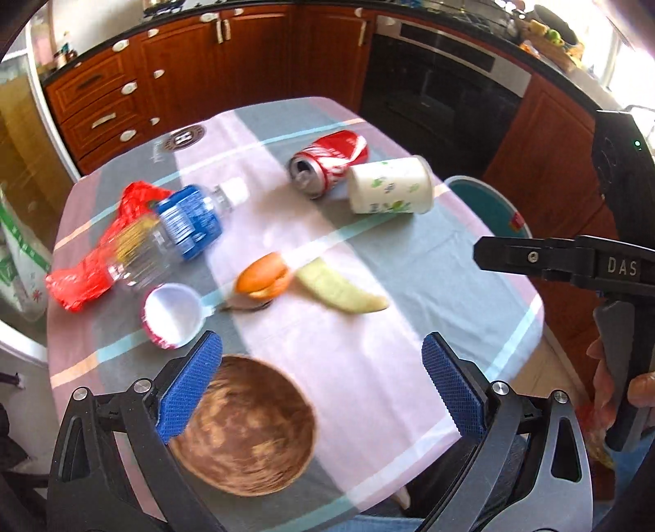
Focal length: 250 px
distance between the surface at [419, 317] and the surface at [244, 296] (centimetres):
16
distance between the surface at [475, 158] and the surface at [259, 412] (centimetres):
87
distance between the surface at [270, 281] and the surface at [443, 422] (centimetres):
19
